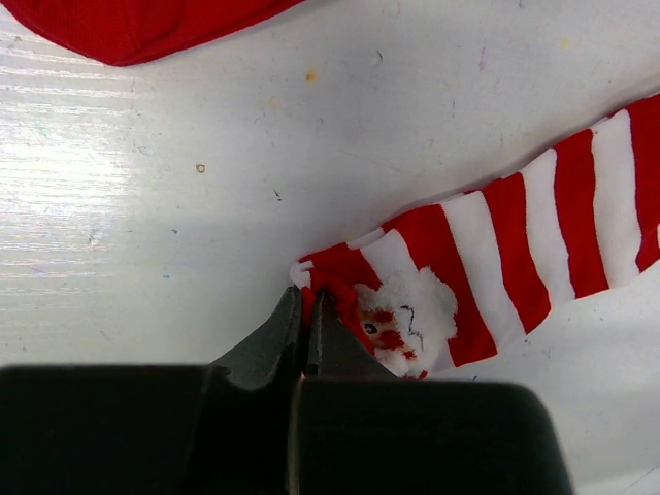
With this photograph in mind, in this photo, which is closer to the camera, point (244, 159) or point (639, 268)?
point (244, 159)

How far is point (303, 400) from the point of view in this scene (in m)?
0.033

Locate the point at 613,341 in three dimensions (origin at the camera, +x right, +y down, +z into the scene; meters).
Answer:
(0.163, 0.053, 0.229)

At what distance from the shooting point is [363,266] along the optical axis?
14.6 cm

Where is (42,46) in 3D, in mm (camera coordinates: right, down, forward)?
(-72, -51, 100)

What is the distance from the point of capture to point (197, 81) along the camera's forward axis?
0.113 meters

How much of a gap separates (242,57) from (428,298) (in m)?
0.108

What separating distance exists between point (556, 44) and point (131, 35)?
133mm

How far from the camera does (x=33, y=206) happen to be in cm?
11.7

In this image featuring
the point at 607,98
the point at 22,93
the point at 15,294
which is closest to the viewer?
the point at 22,93

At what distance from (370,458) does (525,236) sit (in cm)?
15.2

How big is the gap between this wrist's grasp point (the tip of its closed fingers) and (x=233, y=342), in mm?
38

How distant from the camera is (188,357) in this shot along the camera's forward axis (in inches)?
6.14

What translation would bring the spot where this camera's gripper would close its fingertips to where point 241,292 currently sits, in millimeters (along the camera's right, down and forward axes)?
(-26, -2, 0)

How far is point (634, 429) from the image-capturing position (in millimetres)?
288

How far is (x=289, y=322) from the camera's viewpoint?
0.107 meters

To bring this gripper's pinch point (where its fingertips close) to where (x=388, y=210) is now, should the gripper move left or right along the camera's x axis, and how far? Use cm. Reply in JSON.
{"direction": "right", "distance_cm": 2.8}

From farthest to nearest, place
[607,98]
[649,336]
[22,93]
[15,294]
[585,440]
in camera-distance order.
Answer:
1. [585,440]
2. [649,336]
3. [607,98]
4. [15,294]
5. [22,93]

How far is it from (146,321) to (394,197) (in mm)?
100

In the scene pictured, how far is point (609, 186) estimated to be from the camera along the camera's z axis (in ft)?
0.527

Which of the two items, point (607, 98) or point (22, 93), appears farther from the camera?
point (607, 98)

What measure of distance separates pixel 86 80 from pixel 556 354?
0.243 metres

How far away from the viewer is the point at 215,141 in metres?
0.122

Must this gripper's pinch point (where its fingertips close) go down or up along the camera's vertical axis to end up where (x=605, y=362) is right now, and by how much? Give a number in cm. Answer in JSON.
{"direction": "down", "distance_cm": 4.9}

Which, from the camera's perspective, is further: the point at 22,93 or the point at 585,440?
the point at 585,440

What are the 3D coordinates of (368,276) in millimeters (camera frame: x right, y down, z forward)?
(15, 10, 148)

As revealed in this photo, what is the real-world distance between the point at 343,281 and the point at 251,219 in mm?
40
